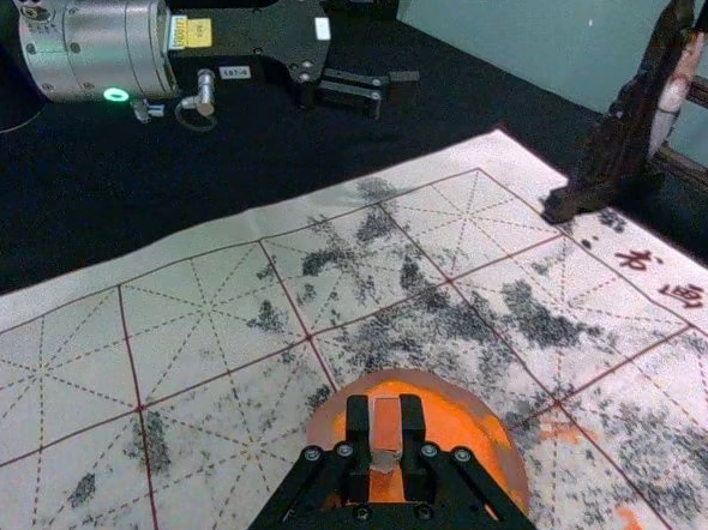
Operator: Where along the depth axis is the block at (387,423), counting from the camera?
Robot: The block at (387,423) sits about 5.7 in away.
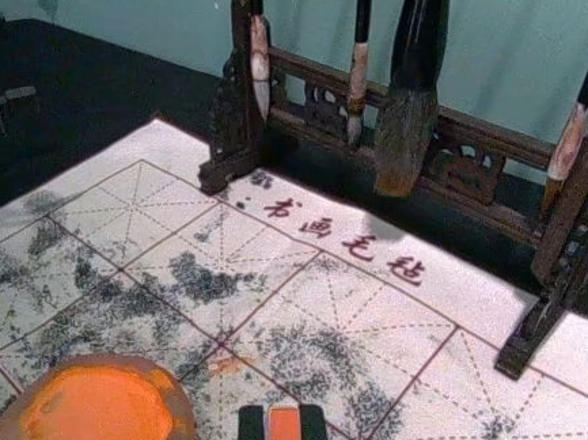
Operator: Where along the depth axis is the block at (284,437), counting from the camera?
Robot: The block at (284,437) sits about 5.8 in away.
